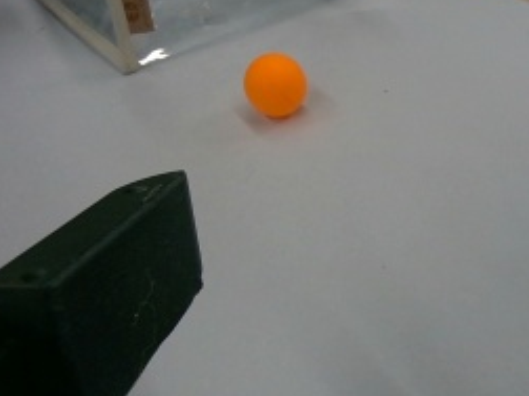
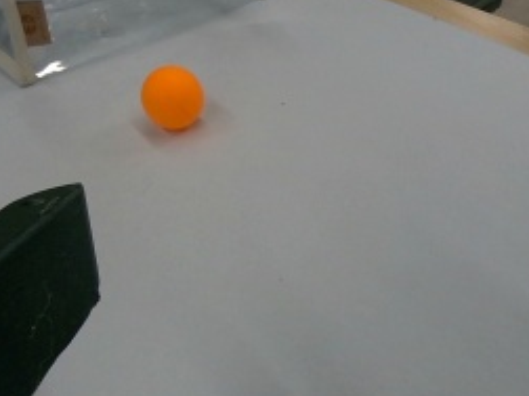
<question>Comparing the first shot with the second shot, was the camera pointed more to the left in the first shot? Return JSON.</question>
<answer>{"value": "yes"}</answer>
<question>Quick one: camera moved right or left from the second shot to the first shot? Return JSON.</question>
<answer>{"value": "left"}</answer>
